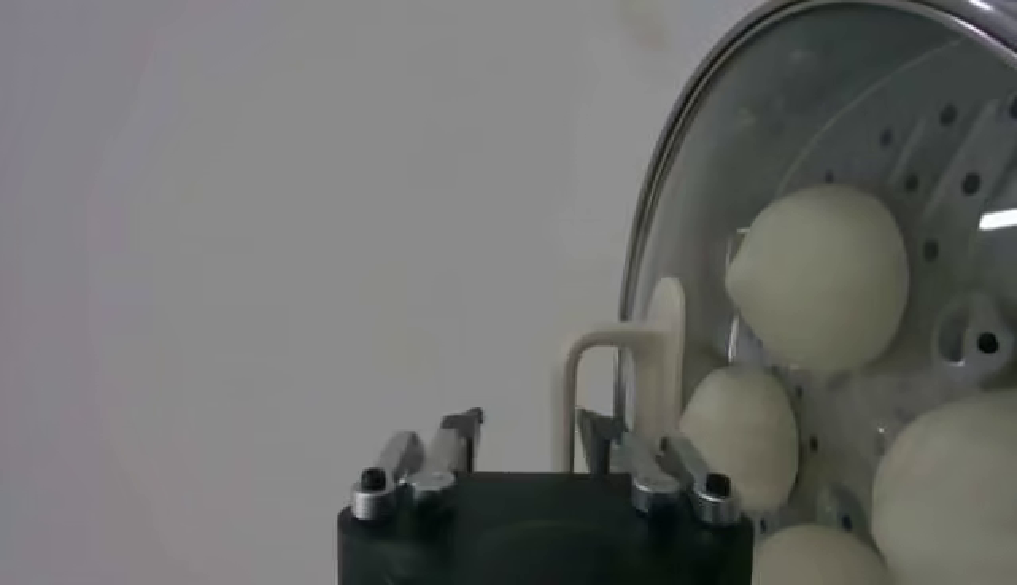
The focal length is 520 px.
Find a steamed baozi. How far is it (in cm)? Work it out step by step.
Location: (819, 274)
Opposite edges: (781, 197), (865, 365)
Size in pixels = √((865 − 781)² + (365 − 197)²) = 188 px
Real size ≈ 7.7 cm
Distance from the camera = focal length × real size ÷ size in pixels = 520 × 7.7 ÷ 188 = 21.3 cm
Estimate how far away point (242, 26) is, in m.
0.50
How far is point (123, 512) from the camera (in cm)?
51.0
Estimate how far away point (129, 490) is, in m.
0.51
